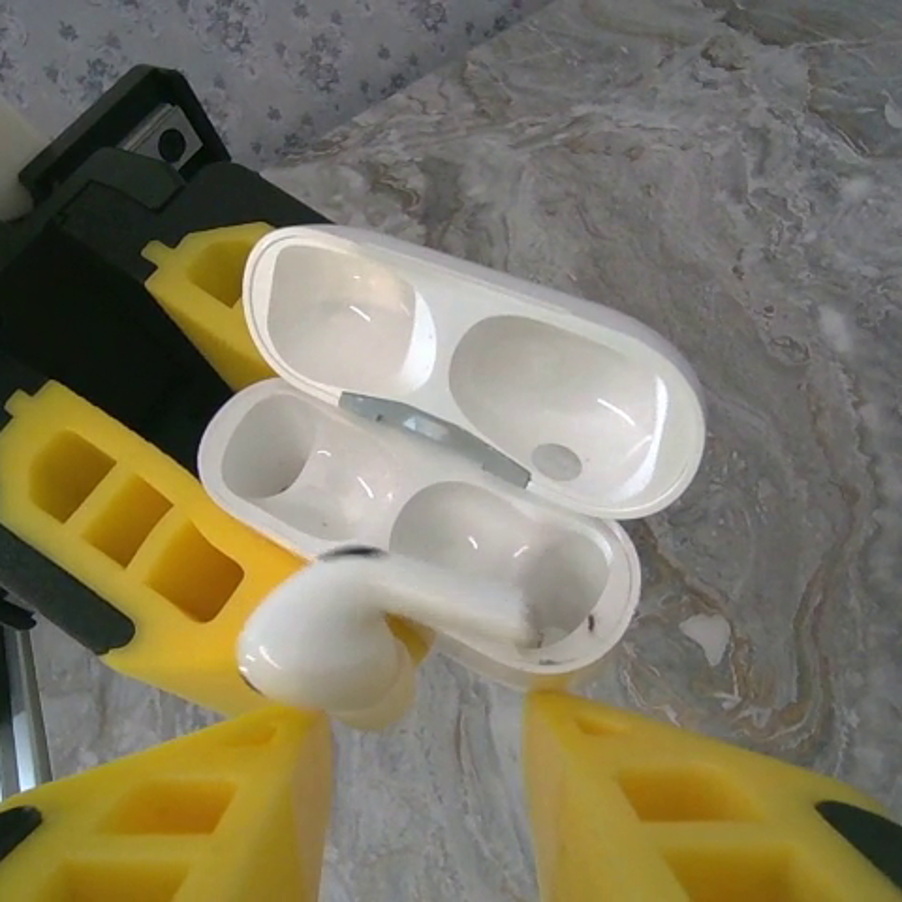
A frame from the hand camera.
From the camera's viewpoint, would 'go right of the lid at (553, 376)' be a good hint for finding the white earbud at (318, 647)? no
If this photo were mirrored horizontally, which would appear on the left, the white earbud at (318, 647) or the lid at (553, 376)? the lid
